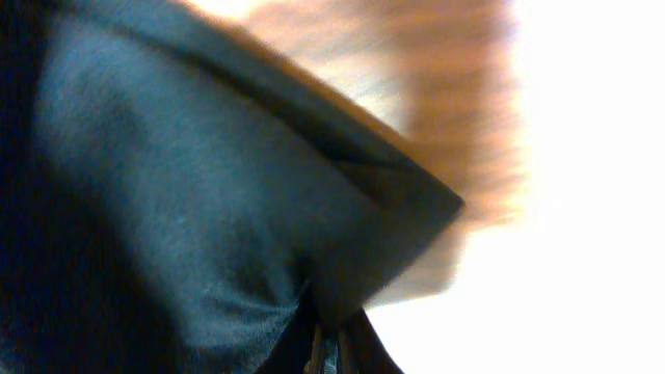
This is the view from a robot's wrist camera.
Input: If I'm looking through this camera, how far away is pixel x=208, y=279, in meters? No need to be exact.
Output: 0.10 meters, roughly.
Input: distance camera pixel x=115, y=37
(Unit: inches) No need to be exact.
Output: The depth is 3 inches.
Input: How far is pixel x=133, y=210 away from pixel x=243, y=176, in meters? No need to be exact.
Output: About 0.04 meters, straight-line.
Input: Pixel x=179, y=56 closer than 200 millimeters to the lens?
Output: yes
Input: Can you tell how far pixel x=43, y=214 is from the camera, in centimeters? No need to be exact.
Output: About 11 centimeters from the camera.
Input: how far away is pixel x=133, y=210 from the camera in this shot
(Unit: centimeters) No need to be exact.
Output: I'd say 10 centimeters.
